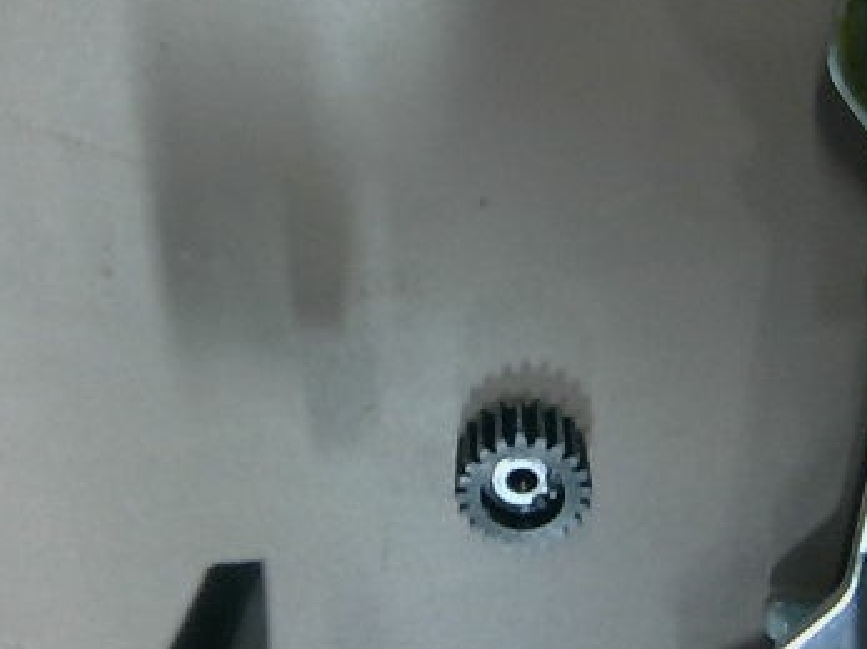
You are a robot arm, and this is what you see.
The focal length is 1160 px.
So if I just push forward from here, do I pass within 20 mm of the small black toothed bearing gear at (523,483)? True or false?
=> True
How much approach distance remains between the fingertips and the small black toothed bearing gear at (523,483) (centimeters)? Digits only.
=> 2.4
